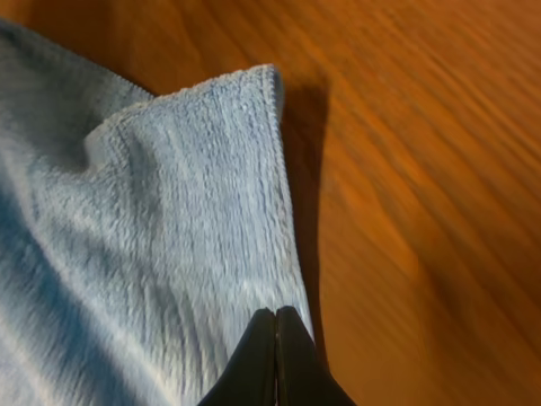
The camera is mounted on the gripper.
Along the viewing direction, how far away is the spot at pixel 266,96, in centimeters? ~17.6 cm.
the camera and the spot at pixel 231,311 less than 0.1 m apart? Nope.
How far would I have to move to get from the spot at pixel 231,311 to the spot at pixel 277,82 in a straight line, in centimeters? ~11.7 cm.
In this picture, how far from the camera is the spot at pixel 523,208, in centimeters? ~17.7 cm.
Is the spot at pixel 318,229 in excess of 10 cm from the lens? Yep.
